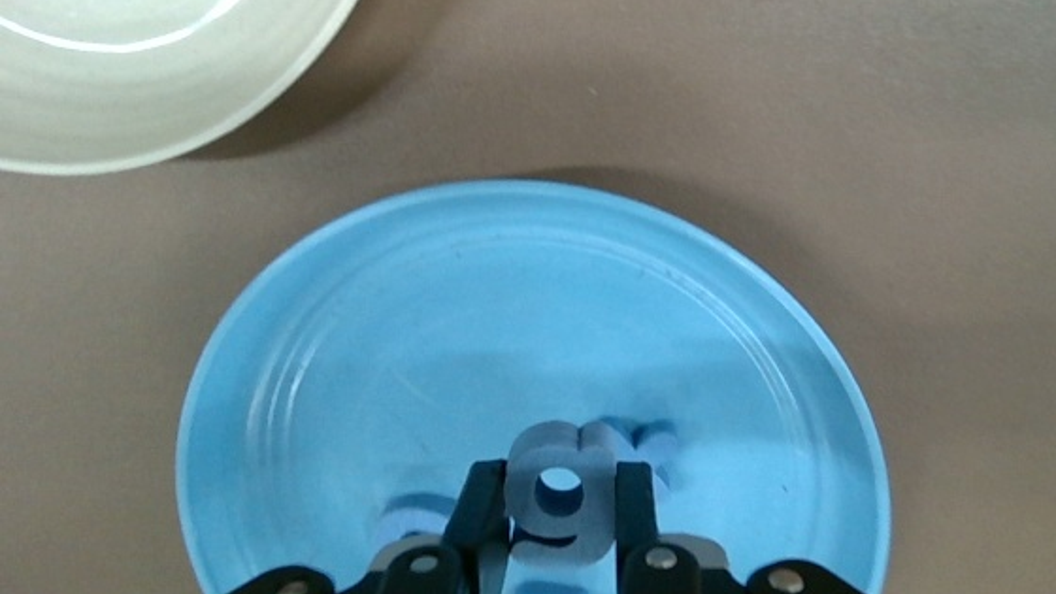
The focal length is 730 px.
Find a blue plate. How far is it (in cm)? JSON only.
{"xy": [455, 317], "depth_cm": 20.9}
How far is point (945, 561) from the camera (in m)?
0.225
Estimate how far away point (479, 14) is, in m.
0.193
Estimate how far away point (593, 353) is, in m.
0.210
